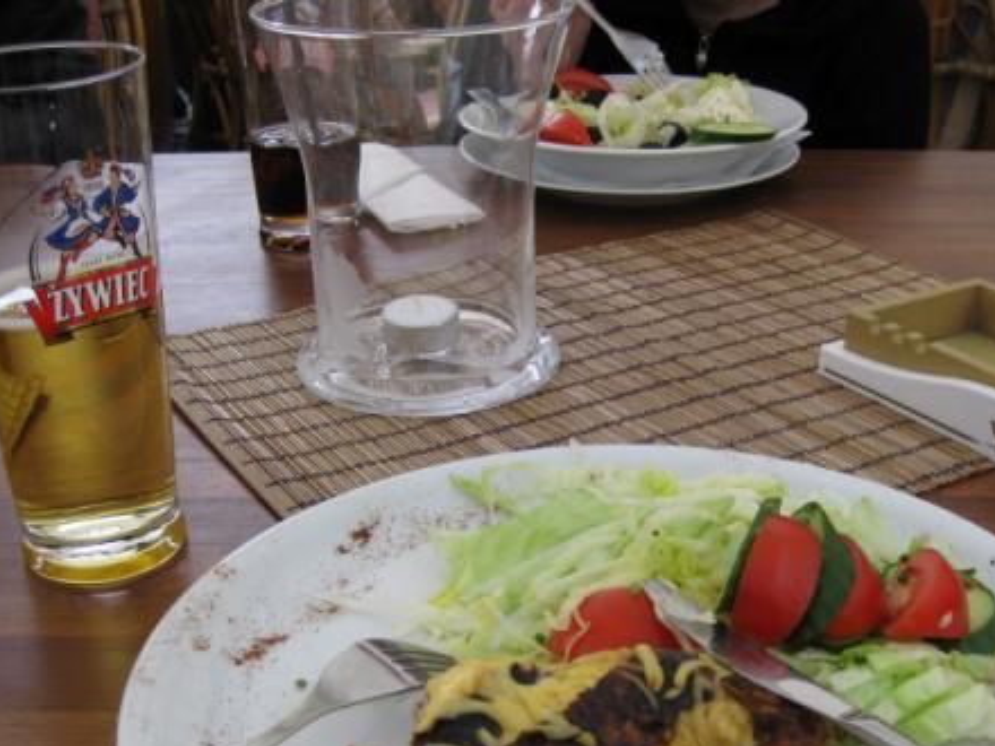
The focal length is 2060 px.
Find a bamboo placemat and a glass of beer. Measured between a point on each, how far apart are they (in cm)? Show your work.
Bamboo placemat: at (616, 376), depth ≈ 85.1 cm
Glass of beer: at (59, 292), depth ≈ 62.7 cm
Gap in the image plane ≈ 17.6 cm
Depth gap = 85.1 - 62.7 = 22.4 cm
Total distance = sqrt(gap in the image plane^2 + depth gap^2) = sqrt(17.6^2 + 22.4^2) = 28.5 cm
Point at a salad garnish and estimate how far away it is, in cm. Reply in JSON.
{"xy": [756, 586], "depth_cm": 59.8}
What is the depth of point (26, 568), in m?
0.686
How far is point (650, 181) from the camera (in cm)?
104.4
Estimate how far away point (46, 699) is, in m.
0.619
